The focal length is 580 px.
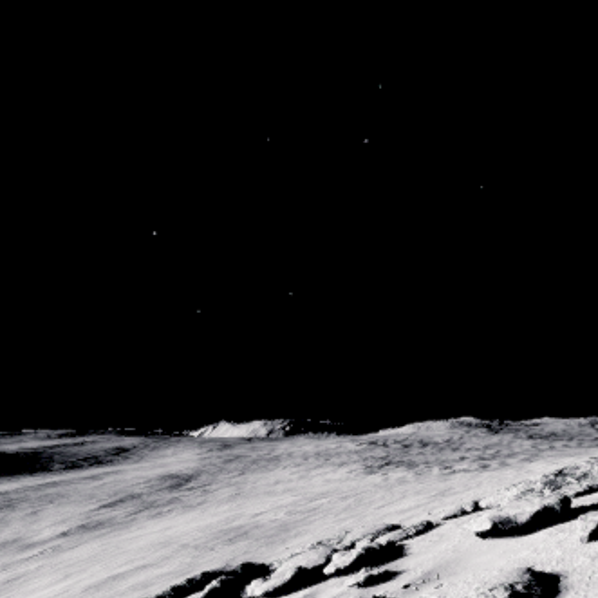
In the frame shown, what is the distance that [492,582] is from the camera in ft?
13.7

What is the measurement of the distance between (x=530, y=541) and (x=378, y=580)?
1925 millimetres

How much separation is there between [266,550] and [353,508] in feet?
20.3

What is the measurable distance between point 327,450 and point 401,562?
66836 mm

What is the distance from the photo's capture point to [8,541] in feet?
111

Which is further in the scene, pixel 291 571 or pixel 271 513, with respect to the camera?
pixel 271 513

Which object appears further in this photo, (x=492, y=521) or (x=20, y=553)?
(x=20, y=553)

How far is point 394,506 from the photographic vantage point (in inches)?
640

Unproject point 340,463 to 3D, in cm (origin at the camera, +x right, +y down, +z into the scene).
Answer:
(423, 1645, 5410)

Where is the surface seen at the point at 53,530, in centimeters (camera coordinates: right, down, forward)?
(-1438, 1425, 3520)

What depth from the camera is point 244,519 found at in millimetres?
25368

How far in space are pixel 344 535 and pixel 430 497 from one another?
6.58 m

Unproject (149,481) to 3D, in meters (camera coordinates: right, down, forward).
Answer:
(-13.86, 18.03, 55.44)

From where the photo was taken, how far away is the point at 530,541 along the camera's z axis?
5789mm

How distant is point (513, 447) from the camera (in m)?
56.7

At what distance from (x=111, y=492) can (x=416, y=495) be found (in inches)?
1550

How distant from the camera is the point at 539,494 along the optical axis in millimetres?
8008

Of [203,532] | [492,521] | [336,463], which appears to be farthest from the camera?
[336,463]

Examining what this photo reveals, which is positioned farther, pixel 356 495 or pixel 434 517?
pixel 356 495

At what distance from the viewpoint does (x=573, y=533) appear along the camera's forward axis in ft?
17.8

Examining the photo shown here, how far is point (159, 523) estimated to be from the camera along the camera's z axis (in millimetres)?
30735

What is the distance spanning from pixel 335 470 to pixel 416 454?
42.3 feet

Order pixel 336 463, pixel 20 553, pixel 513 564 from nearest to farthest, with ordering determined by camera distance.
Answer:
pixel 513 564
pixel 20 553
pixel 336 463
